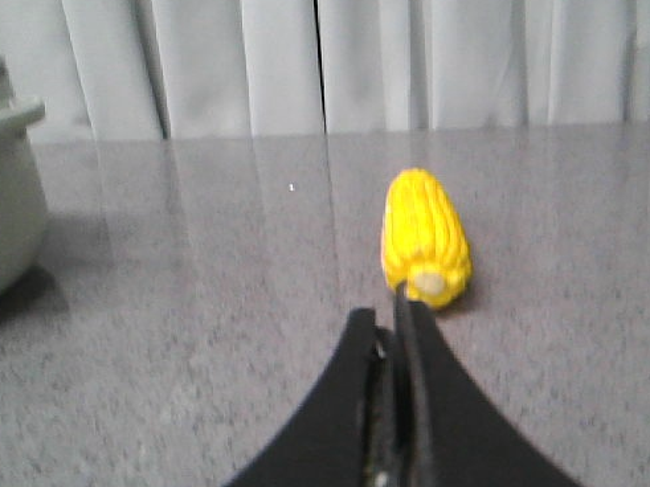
### In a left-to-right scan of the image, is the pot at column 1, row 195 met after or before the midpoint?
before

### Would tapping the corn at column 425, row 252 from the left move it closer to the middle of the image?
no

